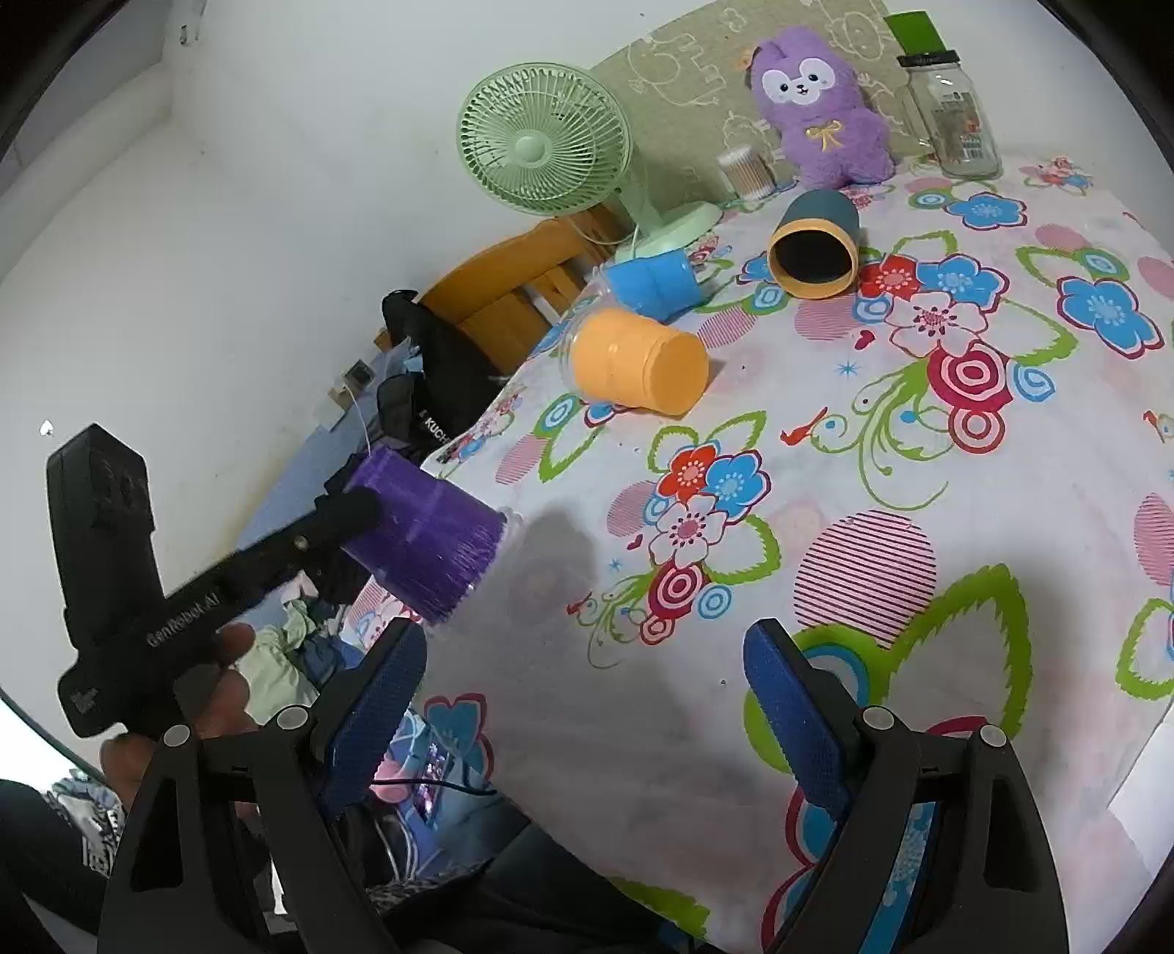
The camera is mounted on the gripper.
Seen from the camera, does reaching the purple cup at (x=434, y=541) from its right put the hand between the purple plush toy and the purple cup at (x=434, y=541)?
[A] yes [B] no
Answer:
[A]
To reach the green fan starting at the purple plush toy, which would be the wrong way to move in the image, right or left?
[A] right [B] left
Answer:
[A]
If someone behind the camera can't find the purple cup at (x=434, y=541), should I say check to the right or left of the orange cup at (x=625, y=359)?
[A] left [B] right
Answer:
[A]
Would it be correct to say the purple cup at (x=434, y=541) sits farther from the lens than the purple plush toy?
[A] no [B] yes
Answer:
[A]
